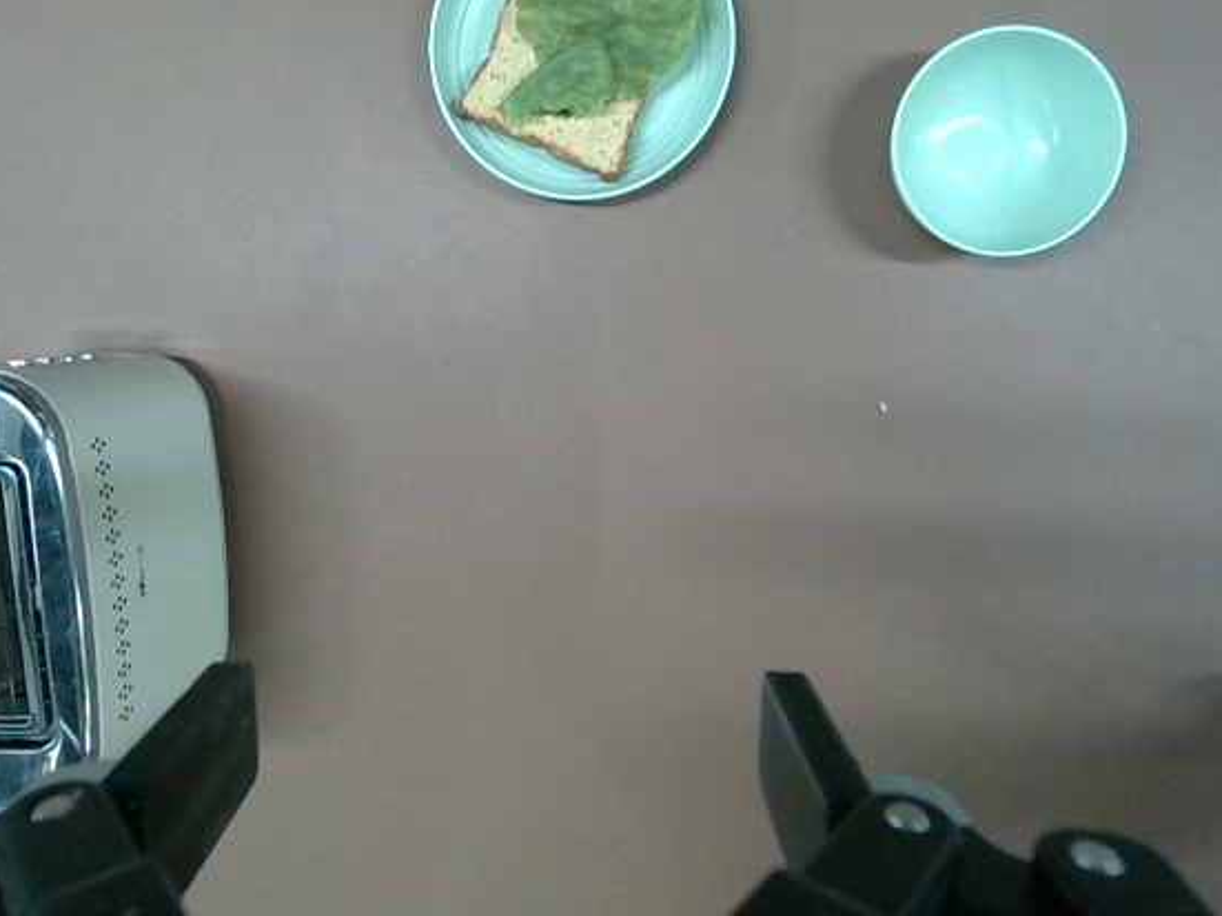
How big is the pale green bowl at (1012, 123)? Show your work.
Physical span ≈ 13.2 cm
Opposite edges: (892, 140), (1125, 140)
Span in the image = 1125 - 892 = 233 px
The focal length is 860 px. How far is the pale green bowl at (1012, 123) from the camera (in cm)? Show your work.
Distance from the camera = focal length · physical span / span in the image = 860 · 13.2 / 233 = 48.7 cm
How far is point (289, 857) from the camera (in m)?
0.653
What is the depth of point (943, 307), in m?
0.571
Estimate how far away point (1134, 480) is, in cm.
56.9
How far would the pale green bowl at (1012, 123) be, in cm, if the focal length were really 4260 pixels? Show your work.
Distance from the camera = focal length · physical span / span in the image = 4260 · 13.2 / 233 = 241.3 cm
